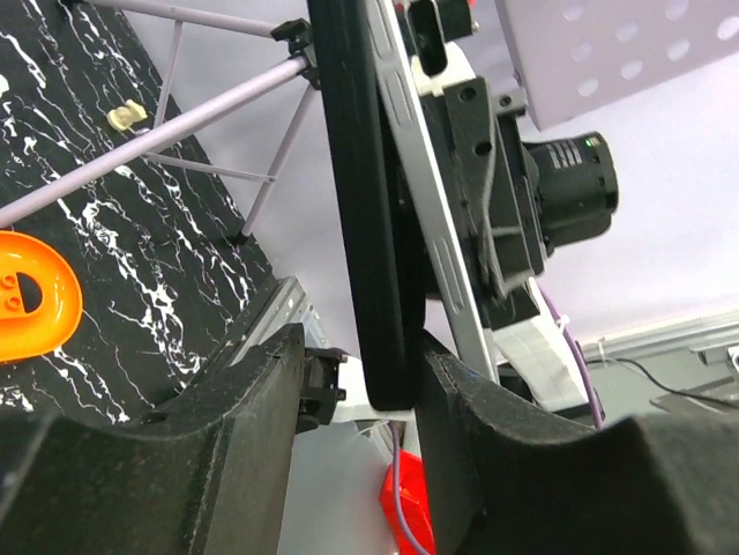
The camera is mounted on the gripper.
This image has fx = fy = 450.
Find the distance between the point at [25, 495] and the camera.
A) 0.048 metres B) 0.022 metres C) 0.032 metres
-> C
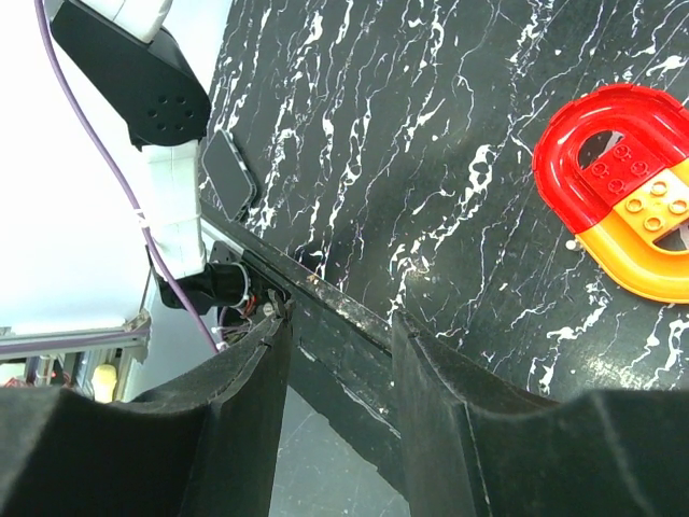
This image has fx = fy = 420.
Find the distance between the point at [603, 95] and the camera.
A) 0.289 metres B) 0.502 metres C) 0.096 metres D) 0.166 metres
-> A
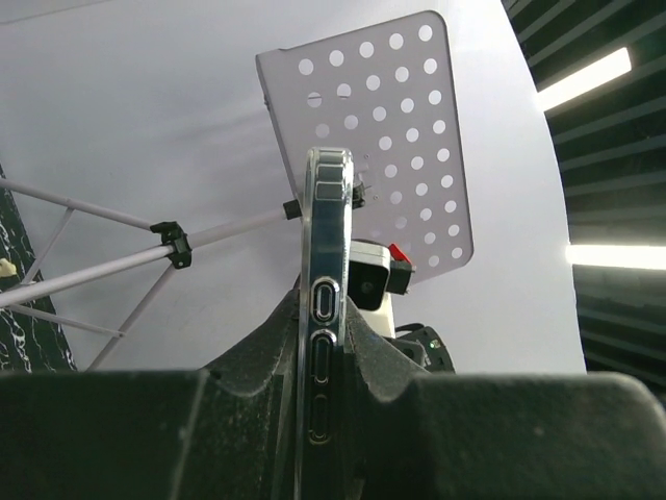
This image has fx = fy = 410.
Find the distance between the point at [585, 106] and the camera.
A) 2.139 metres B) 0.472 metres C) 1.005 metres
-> A
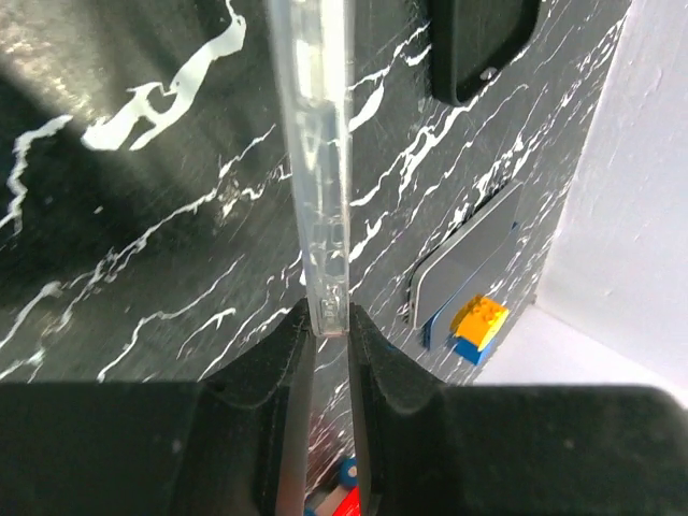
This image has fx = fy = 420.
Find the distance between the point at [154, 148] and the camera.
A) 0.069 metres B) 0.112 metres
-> B
